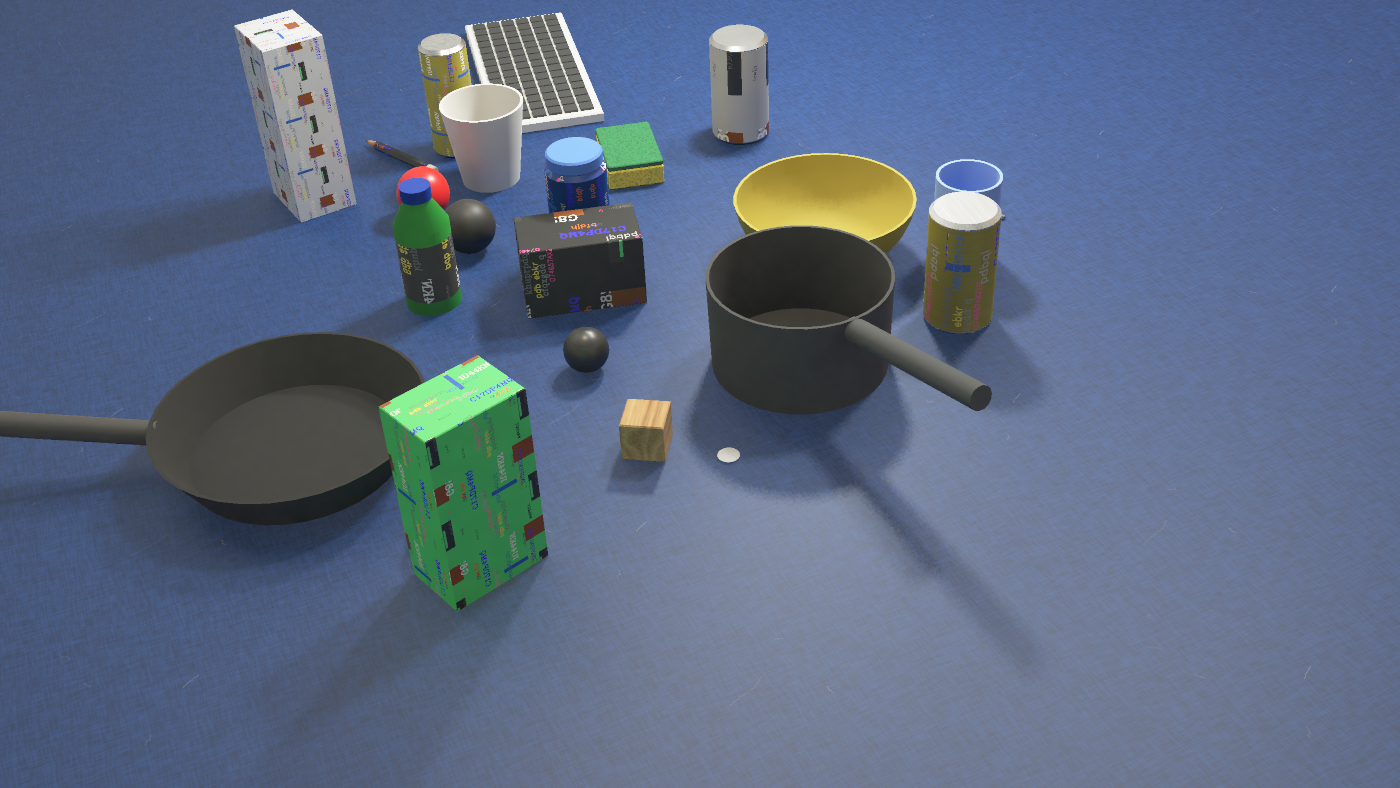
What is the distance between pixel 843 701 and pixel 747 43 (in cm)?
85.5

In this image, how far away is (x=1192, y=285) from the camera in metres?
1.52

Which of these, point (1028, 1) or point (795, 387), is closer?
point (795, 387)

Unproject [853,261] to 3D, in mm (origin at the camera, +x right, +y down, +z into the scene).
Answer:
(144, -124, 1451)

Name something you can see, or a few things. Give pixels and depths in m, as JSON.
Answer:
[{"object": "coin", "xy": [728, 455], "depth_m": 1.336}, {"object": "keyboard", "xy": [536, 69], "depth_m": 1.919}]

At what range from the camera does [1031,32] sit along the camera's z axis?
1987 millimetres

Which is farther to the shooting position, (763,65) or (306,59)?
(763,65)

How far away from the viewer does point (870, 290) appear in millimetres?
1449

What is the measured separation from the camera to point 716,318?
54.02 inches

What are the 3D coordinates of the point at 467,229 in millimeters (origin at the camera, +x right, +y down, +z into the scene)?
(-238, -168, 1578)

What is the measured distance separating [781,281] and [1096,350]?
30.2 cm

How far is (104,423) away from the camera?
4.352 ft

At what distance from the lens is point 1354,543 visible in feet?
4.01

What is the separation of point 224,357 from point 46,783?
448 millimetres

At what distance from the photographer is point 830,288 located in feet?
4.87

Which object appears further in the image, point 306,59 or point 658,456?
point 306,59

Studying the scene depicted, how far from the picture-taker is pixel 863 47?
197.1 centimetres

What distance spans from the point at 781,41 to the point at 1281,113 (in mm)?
619
